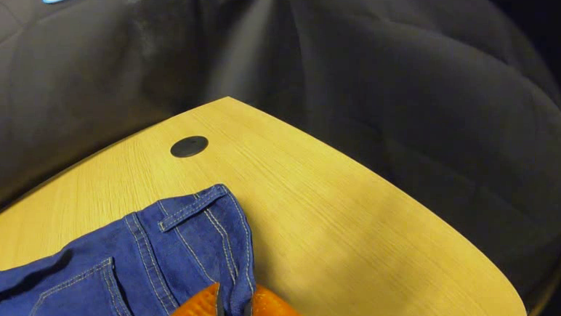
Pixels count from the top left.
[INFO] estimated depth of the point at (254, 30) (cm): 39.8
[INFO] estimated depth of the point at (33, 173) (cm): 22.2
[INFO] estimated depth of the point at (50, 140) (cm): 22.7
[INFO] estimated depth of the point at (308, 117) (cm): 59.1
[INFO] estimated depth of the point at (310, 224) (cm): 20.3
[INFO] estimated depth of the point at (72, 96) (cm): 22.7
